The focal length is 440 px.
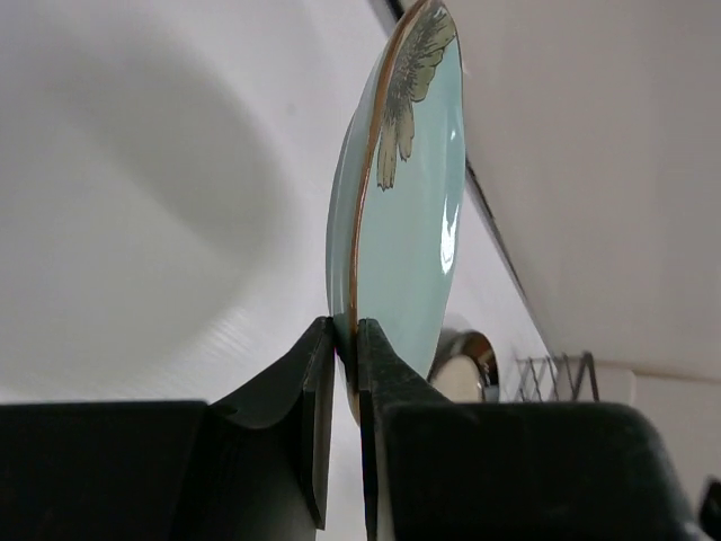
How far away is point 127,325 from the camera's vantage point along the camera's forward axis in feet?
0.766

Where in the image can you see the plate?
(406, 192)

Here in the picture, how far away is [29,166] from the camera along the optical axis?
191 mm

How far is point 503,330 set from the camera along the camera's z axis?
69.2 cm

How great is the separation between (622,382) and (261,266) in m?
0.917

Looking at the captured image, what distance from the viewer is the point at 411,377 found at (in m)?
0.091

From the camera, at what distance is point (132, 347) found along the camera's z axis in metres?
0.236

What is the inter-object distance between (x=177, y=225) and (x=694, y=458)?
977mm

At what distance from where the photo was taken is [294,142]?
1.059 ft

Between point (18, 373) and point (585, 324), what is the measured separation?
2.851ft

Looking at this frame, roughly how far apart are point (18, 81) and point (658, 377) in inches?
42.76

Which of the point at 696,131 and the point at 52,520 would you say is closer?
the point at 52,520

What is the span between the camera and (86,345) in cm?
21.8

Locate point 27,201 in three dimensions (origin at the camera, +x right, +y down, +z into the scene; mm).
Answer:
(-147, -33, 191)

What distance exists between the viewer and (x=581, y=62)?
42.1cm

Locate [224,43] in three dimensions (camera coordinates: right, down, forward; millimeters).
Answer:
(-86, -144, 269)

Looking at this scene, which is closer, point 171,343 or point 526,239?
point 171,343
